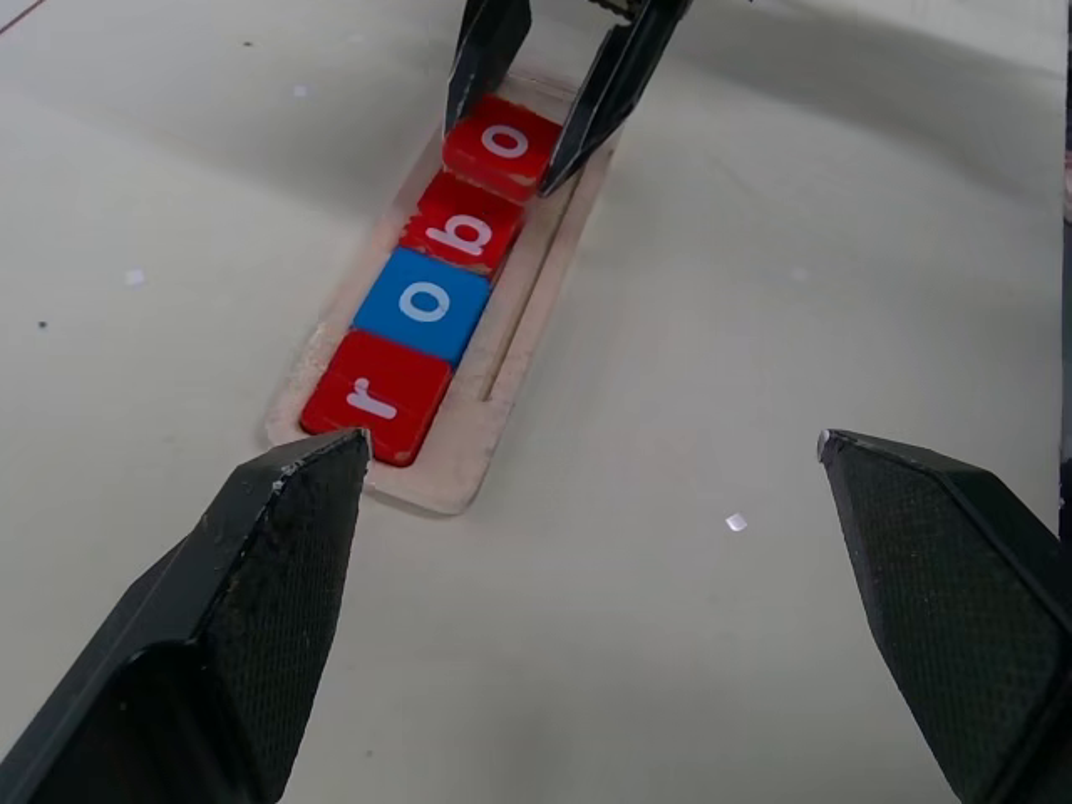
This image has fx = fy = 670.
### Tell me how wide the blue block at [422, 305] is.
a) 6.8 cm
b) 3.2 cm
b

